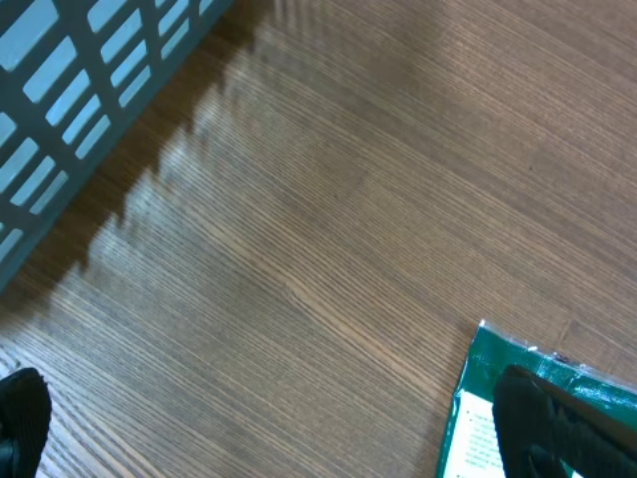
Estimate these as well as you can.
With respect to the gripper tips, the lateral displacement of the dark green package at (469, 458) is 4.5 in right.
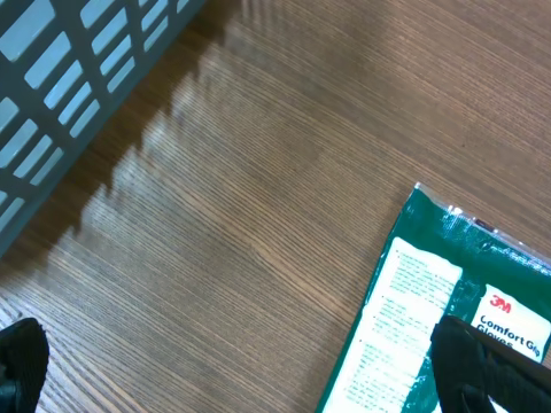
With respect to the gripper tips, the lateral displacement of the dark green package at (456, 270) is 6.1 in right.
